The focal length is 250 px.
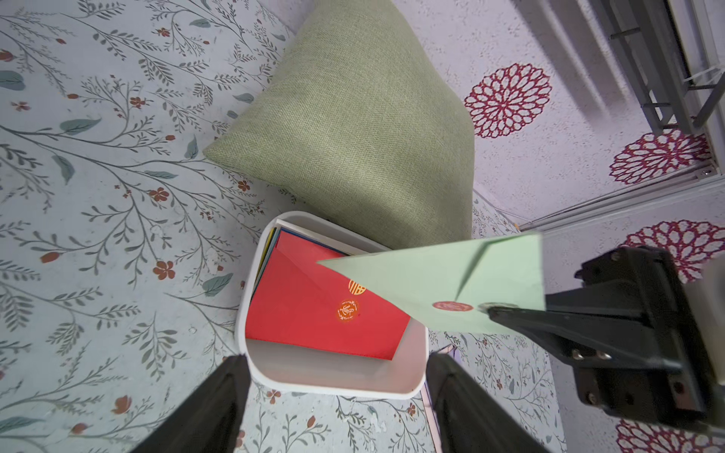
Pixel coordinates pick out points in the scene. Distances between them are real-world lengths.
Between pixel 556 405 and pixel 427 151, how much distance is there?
0.675 m

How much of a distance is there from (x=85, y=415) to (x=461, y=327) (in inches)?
12.40

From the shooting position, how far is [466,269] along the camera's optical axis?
14.3 cm

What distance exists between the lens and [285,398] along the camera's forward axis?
10.79 inches

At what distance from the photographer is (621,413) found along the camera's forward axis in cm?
16.3

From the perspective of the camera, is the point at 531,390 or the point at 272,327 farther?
the point at 531,390

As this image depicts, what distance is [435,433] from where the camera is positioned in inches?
14.49

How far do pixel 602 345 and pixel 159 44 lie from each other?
0.500 metres

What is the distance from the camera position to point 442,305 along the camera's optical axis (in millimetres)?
200

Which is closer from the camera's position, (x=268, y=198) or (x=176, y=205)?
(x=176, y=205)

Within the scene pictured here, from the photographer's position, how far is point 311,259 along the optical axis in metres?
0.260

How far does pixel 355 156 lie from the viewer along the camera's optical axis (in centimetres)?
28.0

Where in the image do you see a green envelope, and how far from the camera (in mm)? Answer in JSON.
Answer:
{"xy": [451, 282], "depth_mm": 162}

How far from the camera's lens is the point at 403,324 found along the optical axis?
33.4cm

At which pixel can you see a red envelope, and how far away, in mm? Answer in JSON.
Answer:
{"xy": [306, 313], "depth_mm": 268}

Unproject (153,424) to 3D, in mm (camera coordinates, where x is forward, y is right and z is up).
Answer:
(211, -160, -156)

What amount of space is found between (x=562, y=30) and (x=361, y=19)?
37.7 cm

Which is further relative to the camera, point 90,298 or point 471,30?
point 471,30

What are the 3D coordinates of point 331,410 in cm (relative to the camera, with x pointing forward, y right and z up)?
(29.6, -1.6, -20.4)
